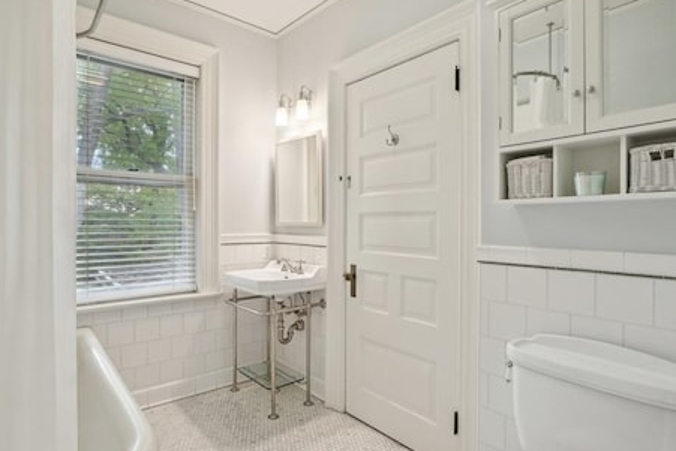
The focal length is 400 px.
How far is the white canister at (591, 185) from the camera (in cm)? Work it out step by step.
Edges: (573, 183), (604, 183)
True size ≈ 10.2 cm
Size in the image = 604 - 573 = 31 px
Distance from the camera = focal length × true size / size in the image = 400 × 10.2 / 31 = 131.6 cm
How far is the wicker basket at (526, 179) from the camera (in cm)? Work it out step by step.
Edges: (505, 177), (553, 177)
True size ≈ 17.4 cm
Size in the image = 553 - 505 = 48 px
Distance from the camera = focal length × true size / size in the image = 400 × 17.4 / 48 = 145.0 cm
